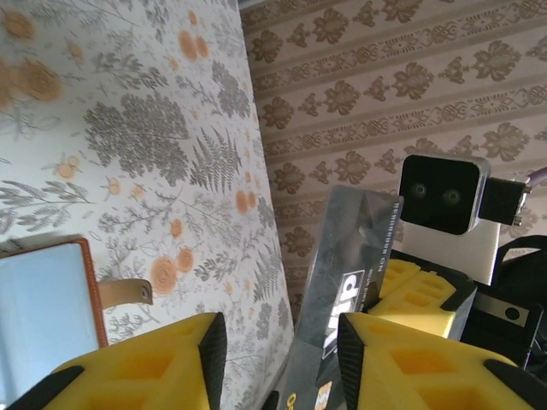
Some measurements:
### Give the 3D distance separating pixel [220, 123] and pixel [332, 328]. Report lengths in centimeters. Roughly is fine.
45 cm

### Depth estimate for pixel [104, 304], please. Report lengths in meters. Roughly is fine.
0.27 m

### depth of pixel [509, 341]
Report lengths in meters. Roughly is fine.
0.16 m

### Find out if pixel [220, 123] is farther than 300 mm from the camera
yep

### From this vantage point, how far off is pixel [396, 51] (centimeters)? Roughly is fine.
62 cm

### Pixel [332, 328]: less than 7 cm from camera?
nope

